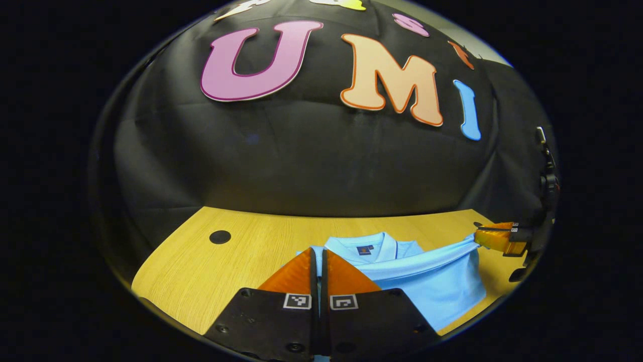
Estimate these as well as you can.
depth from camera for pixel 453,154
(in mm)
about 387 mm

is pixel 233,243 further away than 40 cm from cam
no

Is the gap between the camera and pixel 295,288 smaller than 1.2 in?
no

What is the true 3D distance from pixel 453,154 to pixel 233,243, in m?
about 0.683 m

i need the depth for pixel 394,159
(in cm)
about 37.8 cm

